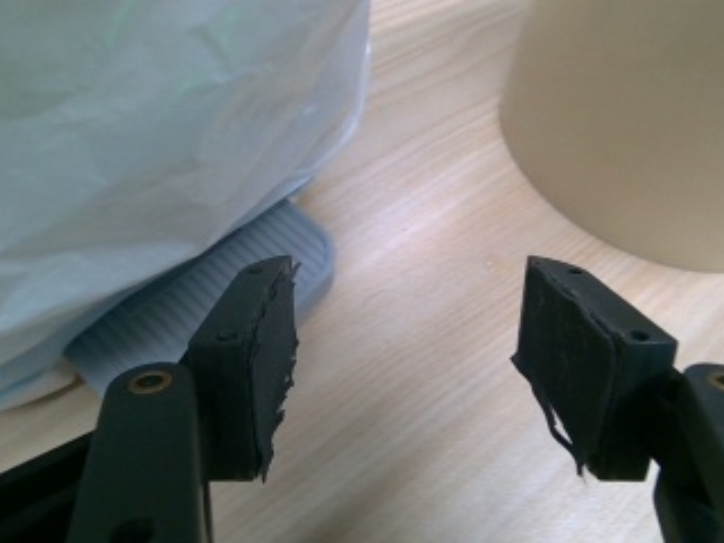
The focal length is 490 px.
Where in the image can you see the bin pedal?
[204, 311]

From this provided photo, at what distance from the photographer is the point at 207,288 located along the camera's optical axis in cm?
12.9

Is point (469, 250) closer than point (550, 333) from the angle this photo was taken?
No

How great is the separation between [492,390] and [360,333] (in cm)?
4.2

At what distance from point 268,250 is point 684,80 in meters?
0.127

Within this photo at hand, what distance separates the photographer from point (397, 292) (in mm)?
159

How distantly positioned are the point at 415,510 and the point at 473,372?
0.043 m

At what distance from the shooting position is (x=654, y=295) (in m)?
0.171

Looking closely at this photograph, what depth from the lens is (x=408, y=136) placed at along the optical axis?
200mm

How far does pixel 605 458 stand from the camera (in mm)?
74

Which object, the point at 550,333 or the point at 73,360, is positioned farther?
the point at 73,360

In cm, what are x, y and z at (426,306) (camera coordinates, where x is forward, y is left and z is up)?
(15.8, -2.1, -1.1)

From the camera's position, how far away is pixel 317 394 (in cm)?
13.8

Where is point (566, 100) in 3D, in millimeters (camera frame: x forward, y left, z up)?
(165, -70, 58)

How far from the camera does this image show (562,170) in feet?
0.588

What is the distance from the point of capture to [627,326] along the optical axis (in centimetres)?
7.2

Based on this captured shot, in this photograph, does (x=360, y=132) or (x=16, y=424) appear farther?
(x=360, y=132)

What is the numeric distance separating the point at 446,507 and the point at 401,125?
14.4 centimetres
